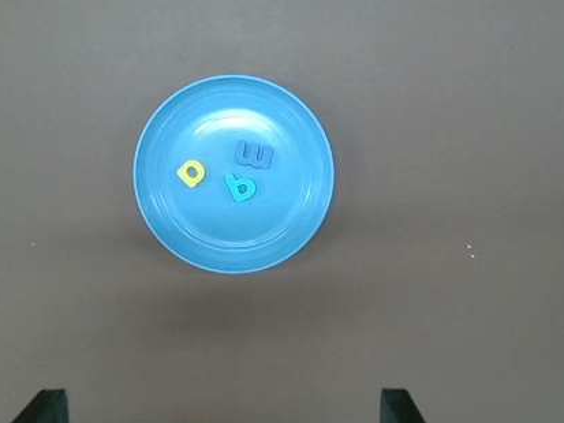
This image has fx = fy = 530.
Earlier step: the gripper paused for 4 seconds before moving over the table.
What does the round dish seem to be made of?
Shiny plastic

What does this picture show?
The picture shows a blue plate holding three small colored letter shapes on a plain grey-brown surface, seen from above.

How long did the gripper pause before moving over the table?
4 seconds

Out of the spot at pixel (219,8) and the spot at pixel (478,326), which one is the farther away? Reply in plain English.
The more distant is the spot at pixel (478,326).

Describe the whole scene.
A round blue plate sits on a plain grey-brown surface, with three small letter-shaped pieces on it in yellow, teal and blue. A few tiny white specks are scattered on the surface. Two dark gripper tips show at the bottom edge of the photo.

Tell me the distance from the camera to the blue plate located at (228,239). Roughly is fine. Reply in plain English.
The blue plate located at (228,239) sits about 55 centimeters away.

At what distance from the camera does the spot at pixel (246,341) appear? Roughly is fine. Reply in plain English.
The spot at pixel (246,341) sits about 58 centimeters away.

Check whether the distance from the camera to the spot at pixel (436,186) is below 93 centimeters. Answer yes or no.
yes

